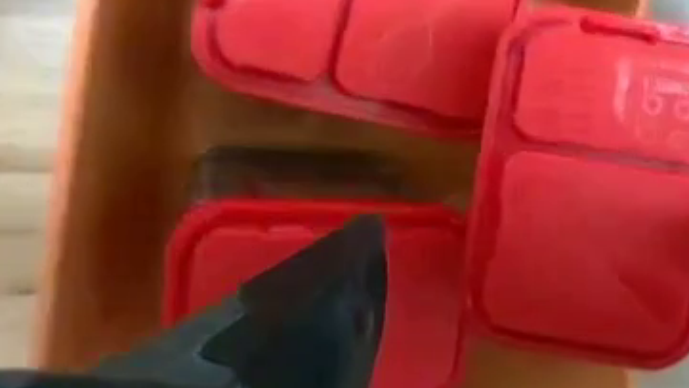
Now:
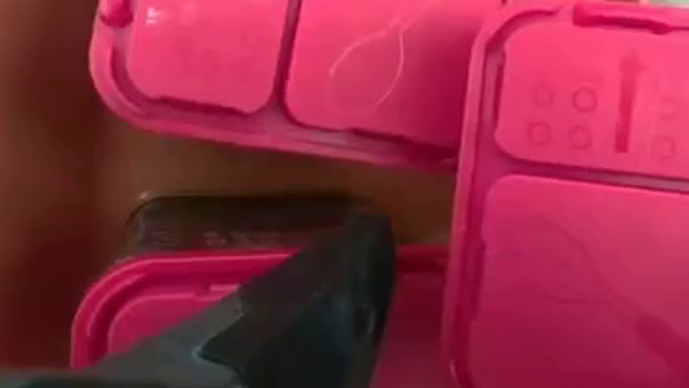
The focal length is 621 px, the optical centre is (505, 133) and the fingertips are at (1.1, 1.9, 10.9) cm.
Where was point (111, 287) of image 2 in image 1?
[193, 223]
